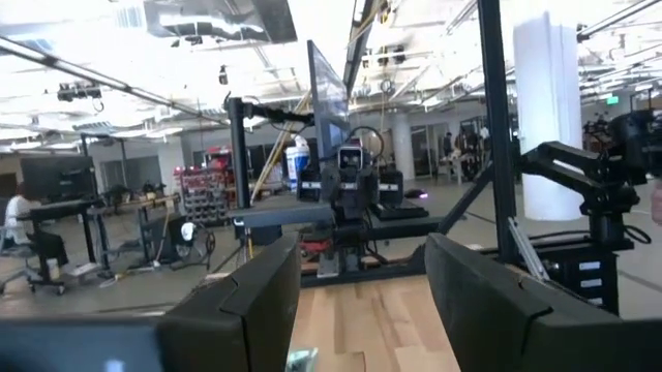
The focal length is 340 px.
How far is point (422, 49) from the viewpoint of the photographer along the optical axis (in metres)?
4.25

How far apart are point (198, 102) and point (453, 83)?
3.37m

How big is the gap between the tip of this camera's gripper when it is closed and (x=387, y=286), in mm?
466

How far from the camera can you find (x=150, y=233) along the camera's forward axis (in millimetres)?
3307

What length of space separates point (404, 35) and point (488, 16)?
399.9cm

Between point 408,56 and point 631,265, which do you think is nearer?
point 631,265

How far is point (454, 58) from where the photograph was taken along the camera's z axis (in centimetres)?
432.8

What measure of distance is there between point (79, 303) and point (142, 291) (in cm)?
43.0

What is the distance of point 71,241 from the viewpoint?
3351 mm

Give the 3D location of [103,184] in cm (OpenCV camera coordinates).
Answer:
(-263.4, -5.6, 380.2)

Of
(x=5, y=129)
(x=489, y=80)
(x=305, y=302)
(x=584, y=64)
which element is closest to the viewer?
(x=305, y=302)

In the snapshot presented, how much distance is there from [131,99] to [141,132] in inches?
16.33

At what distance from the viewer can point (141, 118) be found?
4.14 metres

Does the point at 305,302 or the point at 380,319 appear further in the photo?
the point at 305,302

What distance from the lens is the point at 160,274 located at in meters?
2.82

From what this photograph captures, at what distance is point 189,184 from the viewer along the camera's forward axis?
11.405ft

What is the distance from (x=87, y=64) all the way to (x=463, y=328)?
4668mm

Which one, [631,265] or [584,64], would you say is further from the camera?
[584,64]

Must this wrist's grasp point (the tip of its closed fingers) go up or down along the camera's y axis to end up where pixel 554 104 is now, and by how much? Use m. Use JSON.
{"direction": "up", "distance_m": 0.797}

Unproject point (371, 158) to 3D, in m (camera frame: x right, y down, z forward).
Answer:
(0.066, -0.053, 0.583)

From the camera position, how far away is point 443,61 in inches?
171.88

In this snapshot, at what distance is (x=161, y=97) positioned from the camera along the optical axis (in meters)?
4.11

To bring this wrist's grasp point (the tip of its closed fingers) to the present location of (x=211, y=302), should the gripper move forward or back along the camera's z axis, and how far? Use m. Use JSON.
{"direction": "back", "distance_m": 0.048}

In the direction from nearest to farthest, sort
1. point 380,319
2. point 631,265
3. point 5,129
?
point 380,319 < point 631,265 < point 5,129

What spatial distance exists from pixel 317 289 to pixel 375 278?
0.338 feet

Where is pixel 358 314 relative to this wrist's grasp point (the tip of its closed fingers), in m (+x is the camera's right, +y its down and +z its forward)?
(0.025, 0.160, 0.368)

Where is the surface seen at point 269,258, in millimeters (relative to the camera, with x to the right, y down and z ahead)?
(-16, 17, 83)
